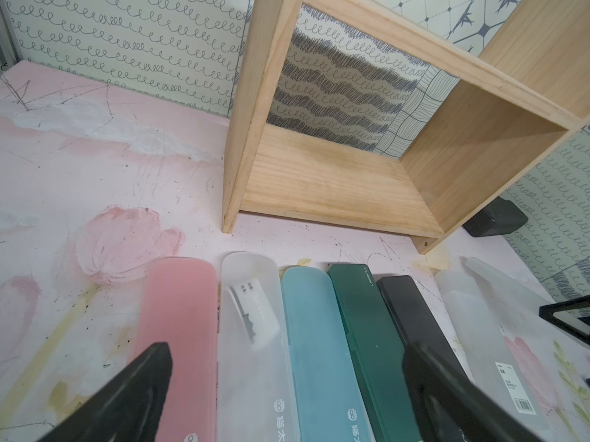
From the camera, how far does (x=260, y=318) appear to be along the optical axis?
287mm

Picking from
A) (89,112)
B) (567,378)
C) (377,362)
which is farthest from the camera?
(567,378)

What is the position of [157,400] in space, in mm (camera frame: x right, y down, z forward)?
(-48, 58, 85)

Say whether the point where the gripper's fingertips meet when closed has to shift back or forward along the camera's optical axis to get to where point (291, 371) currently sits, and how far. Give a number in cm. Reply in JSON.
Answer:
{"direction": "forward", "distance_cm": 17.1}

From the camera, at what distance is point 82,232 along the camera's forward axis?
11.12 inches

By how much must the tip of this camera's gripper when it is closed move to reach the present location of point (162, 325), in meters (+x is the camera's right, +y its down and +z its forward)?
(-0.129, 0.049, 0.147)

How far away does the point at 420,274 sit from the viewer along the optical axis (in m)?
0.470

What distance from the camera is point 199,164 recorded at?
1.392 ft

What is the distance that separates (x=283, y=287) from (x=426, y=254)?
0.342 m

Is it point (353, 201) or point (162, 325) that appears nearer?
point (162, 325)

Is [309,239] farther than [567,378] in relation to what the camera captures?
No

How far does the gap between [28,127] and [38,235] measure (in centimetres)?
18.6

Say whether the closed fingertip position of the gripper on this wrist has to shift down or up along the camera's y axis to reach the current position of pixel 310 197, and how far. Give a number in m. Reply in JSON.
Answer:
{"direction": "up", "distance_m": 0.082}

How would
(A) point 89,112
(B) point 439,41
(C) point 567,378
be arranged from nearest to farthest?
(B) point 439,41, (A) point 89,112, (C) point 567,378

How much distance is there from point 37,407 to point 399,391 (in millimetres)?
339

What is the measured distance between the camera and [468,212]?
426 millimetres

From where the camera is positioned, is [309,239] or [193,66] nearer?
[309,239]

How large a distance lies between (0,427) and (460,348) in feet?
1.717

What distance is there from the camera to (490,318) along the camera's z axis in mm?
464

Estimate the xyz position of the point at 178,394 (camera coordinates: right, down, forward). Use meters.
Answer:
(-0.103, 0.143, 0.219)

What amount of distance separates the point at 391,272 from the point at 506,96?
0.279 m

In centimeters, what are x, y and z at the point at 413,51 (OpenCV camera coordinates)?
(10.2, -13.8, 21.5)

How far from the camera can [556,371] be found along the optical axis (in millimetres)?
447

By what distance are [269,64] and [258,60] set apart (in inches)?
1.87

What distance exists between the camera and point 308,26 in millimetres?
478

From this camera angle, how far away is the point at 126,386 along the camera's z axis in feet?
0.229

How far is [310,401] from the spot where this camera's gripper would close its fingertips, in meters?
0.201
